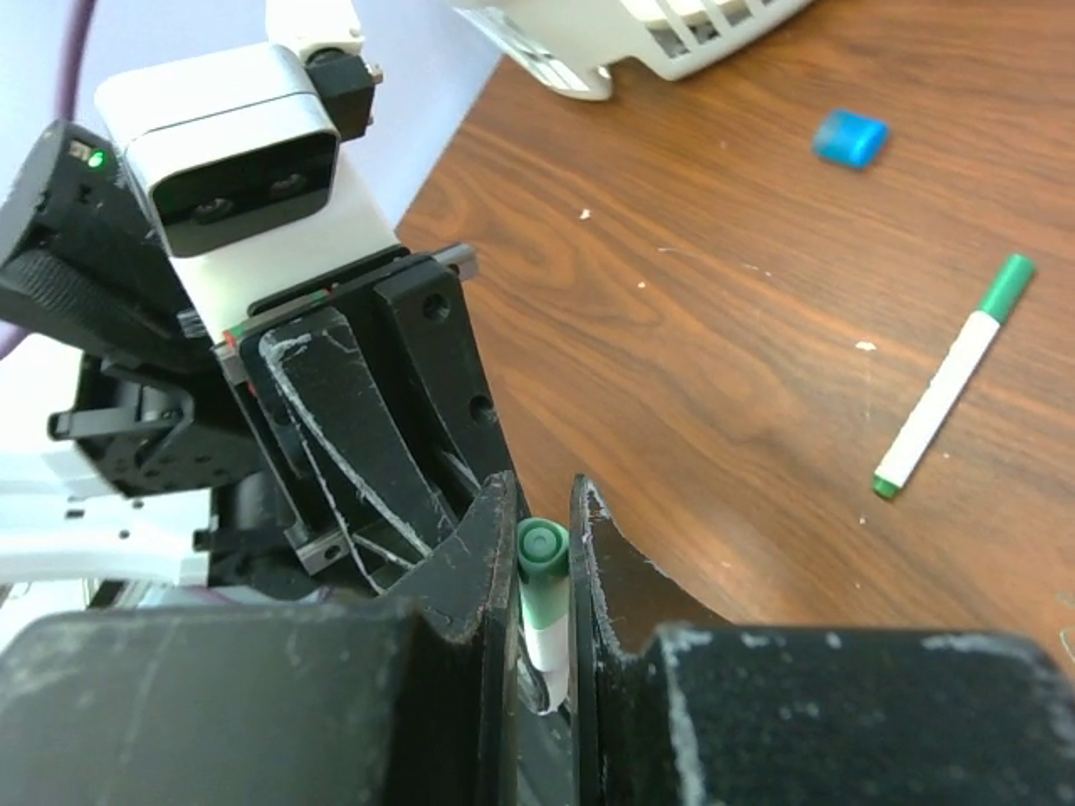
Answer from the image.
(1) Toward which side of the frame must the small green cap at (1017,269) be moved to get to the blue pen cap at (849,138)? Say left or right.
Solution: left
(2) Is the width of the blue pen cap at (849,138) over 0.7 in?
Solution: yes
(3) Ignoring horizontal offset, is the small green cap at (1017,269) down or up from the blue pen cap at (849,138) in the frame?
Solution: down
